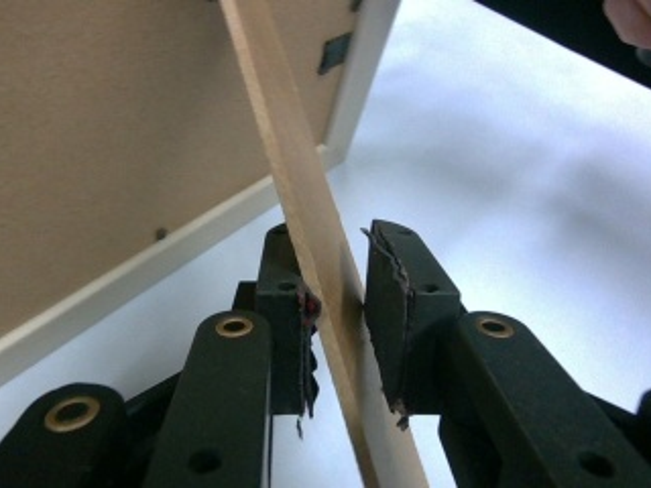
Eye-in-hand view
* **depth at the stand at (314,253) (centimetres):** 8.5
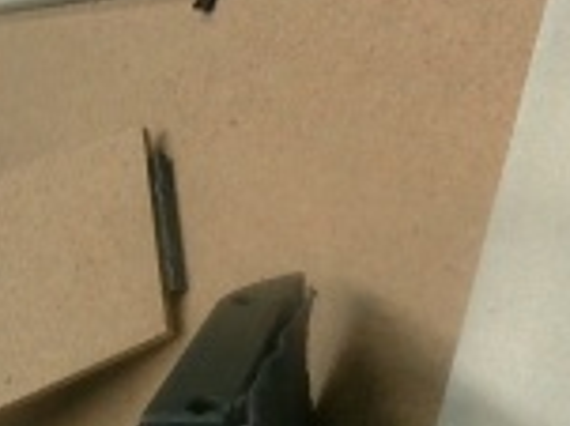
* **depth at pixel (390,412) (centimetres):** 8.8
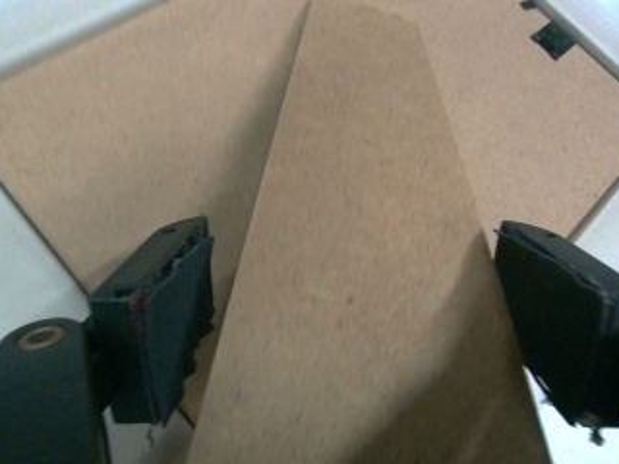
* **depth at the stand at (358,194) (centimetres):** 9.3
